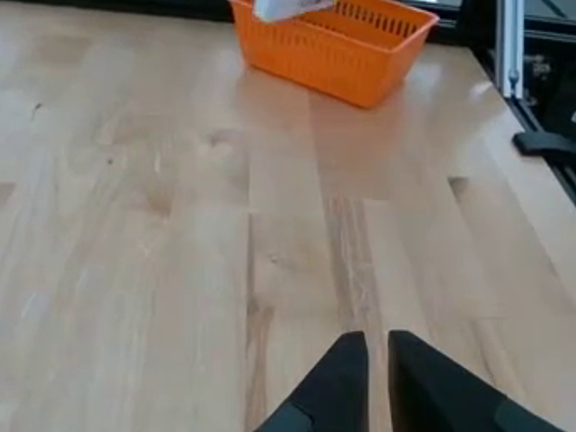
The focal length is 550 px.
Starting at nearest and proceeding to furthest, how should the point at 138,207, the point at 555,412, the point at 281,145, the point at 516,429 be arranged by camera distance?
the point at 516,429
the point at 555,412
the point at 138,207
the point at 281,145

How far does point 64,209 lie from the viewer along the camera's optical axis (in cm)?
32.2

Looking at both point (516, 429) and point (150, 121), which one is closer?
point (516, 429)

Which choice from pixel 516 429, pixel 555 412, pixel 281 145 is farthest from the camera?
pixel 281 145

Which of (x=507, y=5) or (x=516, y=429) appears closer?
(x=516, y=429)

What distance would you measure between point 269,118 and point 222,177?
8.7cm

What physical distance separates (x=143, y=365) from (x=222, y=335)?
39 mm

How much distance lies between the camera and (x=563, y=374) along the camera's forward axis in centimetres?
26.4

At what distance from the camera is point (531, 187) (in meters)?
0.391

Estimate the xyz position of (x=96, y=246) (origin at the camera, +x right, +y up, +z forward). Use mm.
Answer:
(-103, -17, 301)

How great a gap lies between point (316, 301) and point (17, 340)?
0.468 ft

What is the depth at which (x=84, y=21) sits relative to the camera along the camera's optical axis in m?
0.521

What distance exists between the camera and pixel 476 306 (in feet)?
0.963

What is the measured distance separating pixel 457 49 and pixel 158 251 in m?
0.422

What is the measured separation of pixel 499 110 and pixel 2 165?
394 mm

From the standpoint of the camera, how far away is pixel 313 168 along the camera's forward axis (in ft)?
1.249

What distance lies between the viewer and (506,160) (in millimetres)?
417

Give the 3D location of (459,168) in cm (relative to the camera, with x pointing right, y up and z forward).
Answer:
(12.8, 3.5, 40.1)

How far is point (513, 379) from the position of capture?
0.258 m

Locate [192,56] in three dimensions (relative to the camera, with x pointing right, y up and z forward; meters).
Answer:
(-0.083, 0.139, 0.493)

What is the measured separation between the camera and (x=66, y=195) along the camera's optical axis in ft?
1.086

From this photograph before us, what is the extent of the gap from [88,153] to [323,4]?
24.1 cm
